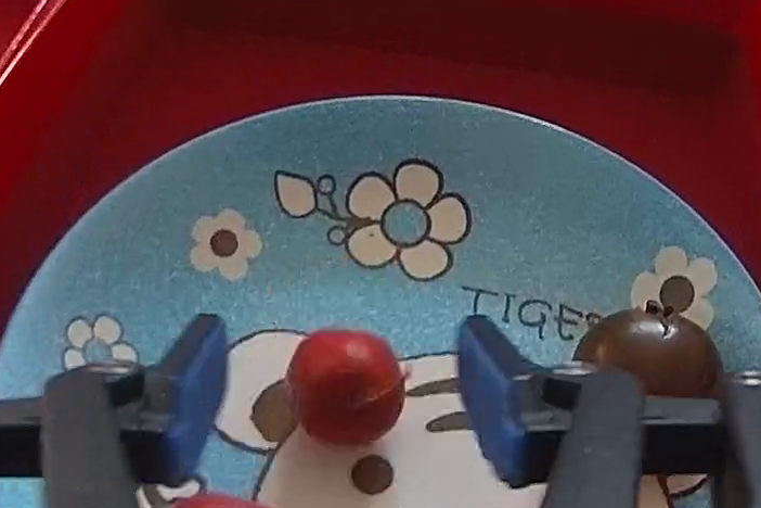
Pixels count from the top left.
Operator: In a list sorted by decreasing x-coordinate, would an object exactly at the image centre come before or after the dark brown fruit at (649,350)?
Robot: after
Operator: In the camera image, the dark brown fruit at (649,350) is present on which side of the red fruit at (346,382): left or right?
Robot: right
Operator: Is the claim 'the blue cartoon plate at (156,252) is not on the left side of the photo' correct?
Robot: no
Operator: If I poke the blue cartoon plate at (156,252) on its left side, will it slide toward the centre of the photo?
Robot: yes
